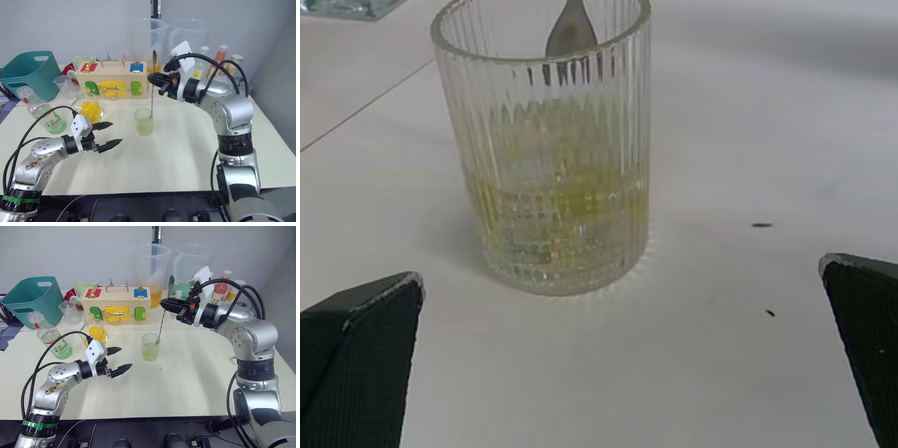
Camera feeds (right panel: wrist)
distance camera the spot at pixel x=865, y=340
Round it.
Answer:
0.09 m
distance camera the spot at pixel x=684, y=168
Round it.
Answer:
0.27 m
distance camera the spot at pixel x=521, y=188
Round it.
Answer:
0.20 m
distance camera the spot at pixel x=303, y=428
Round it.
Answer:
0.06 m
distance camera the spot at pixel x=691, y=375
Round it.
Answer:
0.19 m
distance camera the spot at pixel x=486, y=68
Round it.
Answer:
0.17 m
